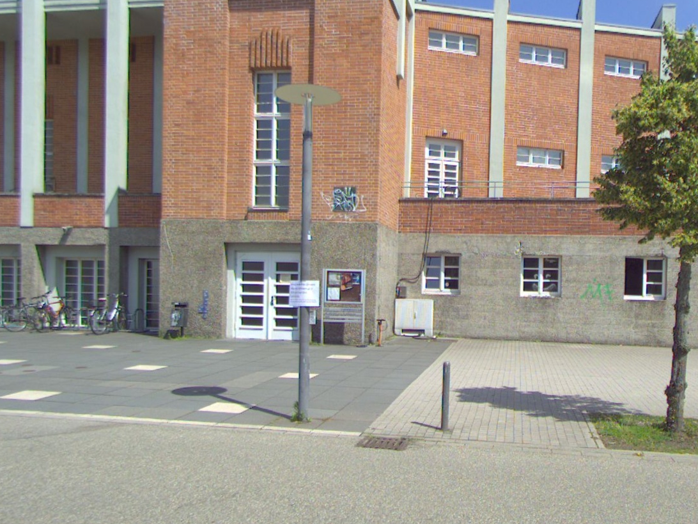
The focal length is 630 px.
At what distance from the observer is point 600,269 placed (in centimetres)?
1762

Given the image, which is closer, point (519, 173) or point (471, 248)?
point (471, 248)

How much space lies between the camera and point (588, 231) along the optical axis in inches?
699

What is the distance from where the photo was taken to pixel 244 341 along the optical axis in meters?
15.8

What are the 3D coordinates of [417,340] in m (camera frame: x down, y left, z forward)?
(2.01, -1.85, 16.69)

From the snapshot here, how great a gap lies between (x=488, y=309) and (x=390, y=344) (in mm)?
4262

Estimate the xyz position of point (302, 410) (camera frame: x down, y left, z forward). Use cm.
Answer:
(178, 57, 784)

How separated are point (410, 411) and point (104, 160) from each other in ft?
52.3

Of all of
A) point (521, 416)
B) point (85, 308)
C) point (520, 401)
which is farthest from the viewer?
point (85, 308)

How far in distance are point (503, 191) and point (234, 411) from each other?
15200 millimetres

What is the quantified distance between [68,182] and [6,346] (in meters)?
10.8

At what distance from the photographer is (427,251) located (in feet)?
63.3

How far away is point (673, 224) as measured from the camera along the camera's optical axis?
7068 millimetres

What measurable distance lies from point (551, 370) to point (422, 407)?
4393 millimetres

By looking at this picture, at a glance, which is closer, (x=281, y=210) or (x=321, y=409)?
(x=321, y=409)

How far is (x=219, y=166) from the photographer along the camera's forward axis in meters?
17.6

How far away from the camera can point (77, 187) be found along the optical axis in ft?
78.8

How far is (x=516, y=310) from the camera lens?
1817 centimetres

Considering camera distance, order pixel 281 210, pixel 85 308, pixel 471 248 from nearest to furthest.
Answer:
pixel 281 210, pixel 471 248, pixel 85 308

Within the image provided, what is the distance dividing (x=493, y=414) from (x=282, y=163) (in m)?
11.1

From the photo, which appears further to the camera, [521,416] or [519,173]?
[519,173]

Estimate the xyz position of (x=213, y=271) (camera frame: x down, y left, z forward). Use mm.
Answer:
(274, 3616, 17486)

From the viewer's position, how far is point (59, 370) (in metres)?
11.0
